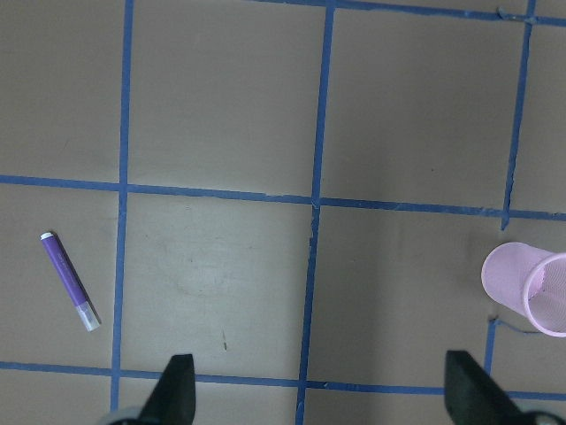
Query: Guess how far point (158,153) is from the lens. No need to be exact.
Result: Approximately 505 mm.
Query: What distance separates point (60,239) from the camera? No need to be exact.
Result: Approximately 513 mm.
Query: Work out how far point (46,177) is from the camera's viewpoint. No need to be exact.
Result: Approximately 506 mm.
